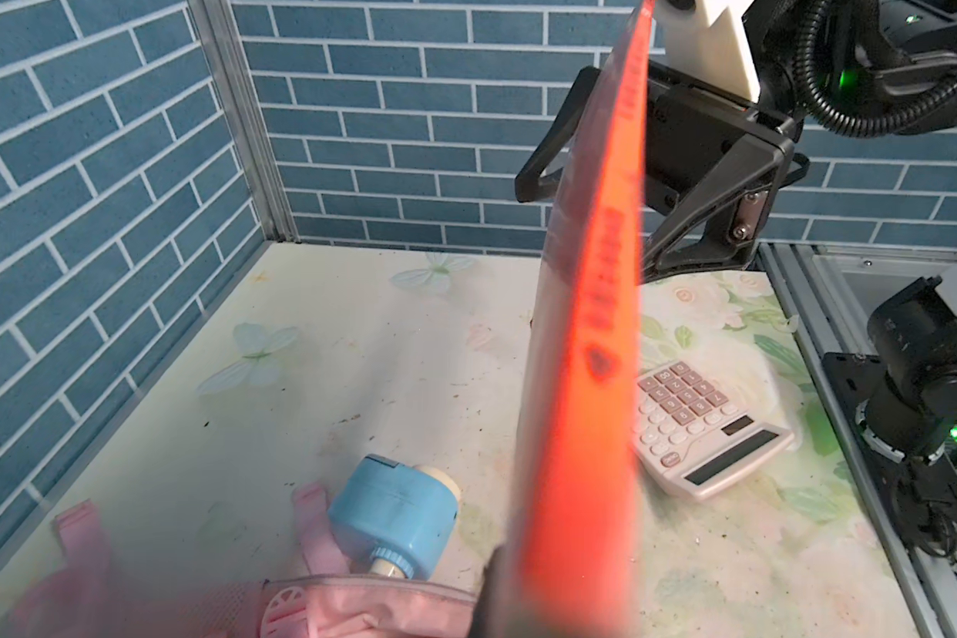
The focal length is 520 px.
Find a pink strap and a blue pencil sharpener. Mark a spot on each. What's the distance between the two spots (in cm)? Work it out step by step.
Pink strap: pixel (324, 555), depth ≈ 41.0 cm
Blue pencil sharpener: pixel (395, 507), depth ≈ 37.3 cm
Offset in the image plane ≈ 8.4 cm
Depth offset = 41.0 - 37.3 = 3.7 cm
Total distance = √(offset in the image plane² + depth offset²) = √(8.4² + 3.7²) = 9.2 cm
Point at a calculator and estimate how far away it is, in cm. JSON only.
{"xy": [703, 443], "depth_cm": 46.4}
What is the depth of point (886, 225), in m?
0.716
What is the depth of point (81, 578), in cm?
40.5
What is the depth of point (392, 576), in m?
0.351
